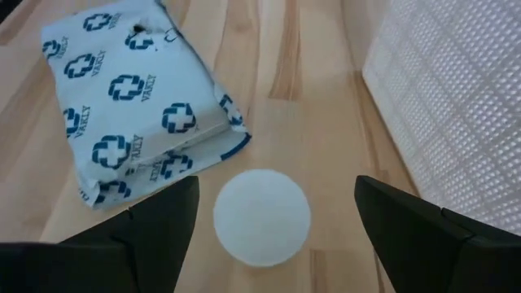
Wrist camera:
side shift to align with the white round cap @ column 261, row 208 = left by 10 millimetres
jaw tips to the white round cap @ column 261, row 208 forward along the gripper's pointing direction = 9 millimetres
in-hand camera vertical offset from the gripper's centerline to the white round cap @ column 261, row 208 = down by 15 millimetres
